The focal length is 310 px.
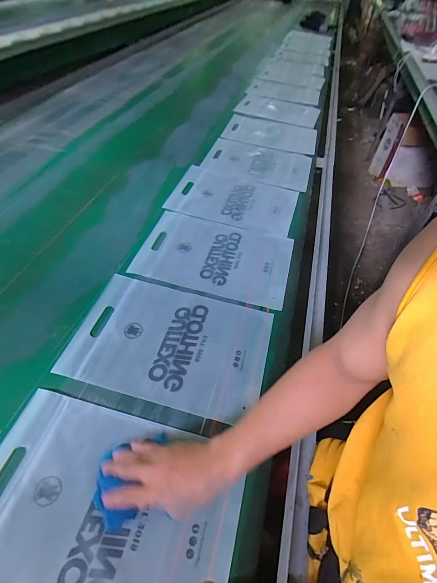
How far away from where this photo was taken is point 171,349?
1.934ft

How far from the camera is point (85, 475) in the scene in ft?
1.484

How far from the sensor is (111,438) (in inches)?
19.07

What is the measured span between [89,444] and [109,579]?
16.7 centimetres

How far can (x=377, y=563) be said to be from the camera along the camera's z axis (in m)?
0.270

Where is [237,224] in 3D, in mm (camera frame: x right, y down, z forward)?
(53, -186, 849)

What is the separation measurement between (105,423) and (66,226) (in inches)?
21.52

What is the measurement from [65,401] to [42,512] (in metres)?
0.151

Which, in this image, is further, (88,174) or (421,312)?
(88,174)

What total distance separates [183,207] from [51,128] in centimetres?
63.7

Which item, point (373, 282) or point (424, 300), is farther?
point (373, 282)

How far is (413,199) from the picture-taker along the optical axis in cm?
242.0

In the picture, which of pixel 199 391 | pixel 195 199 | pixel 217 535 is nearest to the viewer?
pixel 217 535

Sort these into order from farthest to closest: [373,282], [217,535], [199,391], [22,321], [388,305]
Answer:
[373,282] > [22,321] > [199,391] > [217,535] > [388,305]

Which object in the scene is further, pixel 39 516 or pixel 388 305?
pixel 39 516

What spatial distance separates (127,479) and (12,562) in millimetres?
163

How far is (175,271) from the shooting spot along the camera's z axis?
72.2 cm

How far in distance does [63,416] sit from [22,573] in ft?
0.617

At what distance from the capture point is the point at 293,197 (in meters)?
0.968

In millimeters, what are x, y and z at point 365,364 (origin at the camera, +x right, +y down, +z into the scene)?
(163, 81, 341)

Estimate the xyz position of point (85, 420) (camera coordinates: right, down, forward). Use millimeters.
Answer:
(-215, 209, 498)

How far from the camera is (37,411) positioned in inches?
19.71

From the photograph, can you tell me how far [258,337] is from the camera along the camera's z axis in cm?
62.2
